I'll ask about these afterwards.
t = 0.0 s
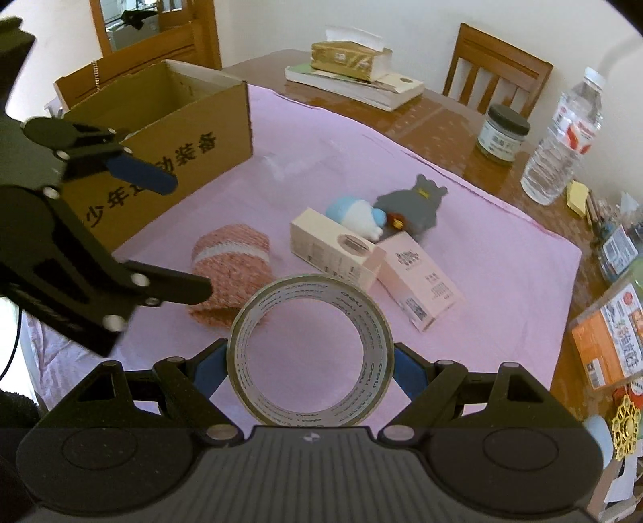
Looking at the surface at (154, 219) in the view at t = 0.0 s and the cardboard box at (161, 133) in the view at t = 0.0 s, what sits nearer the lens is the cardboard box at (161, 133) in the view at t = 0.0 s.
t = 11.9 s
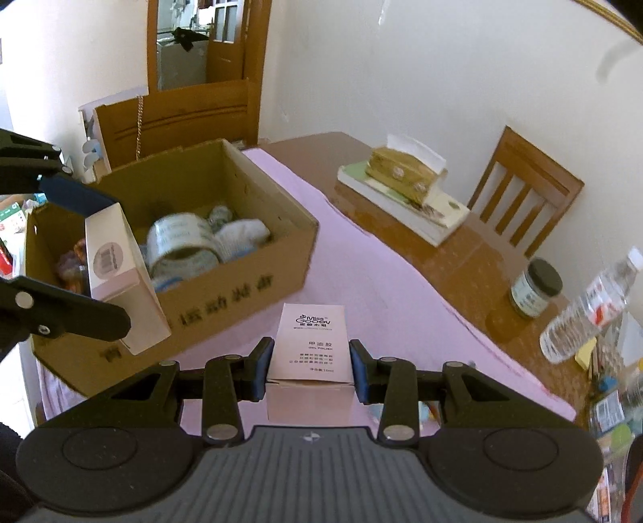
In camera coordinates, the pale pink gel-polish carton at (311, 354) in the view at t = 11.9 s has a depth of thirteen centimetres.
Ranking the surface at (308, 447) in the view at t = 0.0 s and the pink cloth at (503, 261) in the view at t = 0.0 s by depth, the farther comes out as the pink cloth at (503, 261) in the view at t = 0.0 s.
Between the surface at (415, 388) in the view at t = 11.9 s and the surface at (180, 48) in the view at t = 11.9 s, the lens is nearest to the surface at (415, 388) in the view at t = 11.9 s.
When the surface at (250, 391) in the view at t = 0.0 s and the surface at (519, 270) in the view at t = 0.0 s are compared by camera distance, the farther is the surface at (519, 270) in the view at t = 0.0 s.
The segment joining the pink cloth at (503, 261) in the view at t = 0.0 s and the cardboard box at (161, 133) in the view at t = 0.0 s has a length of thirty-seven centimetres.
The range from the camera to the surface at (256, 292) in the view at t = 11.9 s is thirty centimetres.
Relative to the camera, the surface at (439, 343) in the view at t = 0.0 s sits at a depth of twenty-three centimetres.
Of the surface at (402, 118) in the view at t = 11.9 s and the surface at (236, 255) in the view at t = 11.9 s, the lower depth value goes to the surface at (236, 255) in the view at t = 11.9 s.
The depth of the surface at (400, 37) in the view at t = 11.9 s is one hundred two centimetres.
